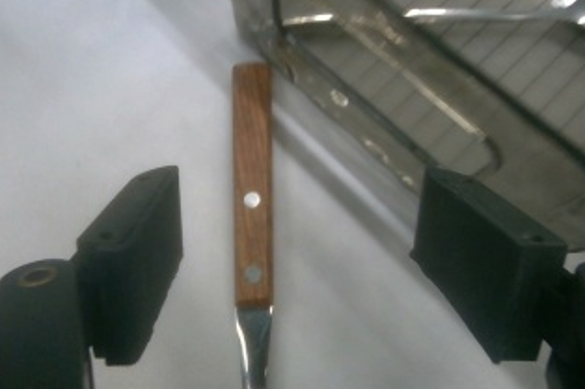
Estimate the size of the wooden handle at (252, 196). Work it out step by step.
True size ≈ 9.6 cm
Opposite edges: (251, 64), (254, 306)
Size in the image = √((254 − 251)² + (306 − 64)²) = 242 px
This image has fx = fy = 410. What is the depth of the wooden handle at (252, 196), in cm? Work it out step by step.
Depth = focal length × true size / size in the image = 410 × 9.6 / 242 = 16.3 cm
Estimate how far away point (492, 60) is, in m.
0.172
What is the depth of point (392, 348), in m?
0.142
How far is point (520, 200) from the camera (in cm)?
9.9
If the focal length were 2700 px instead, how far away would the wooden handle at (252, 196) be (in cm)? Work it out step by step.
Depth = focal length × true size / size in the image = 2700 × 9.6 / 242 = 107.1 cm
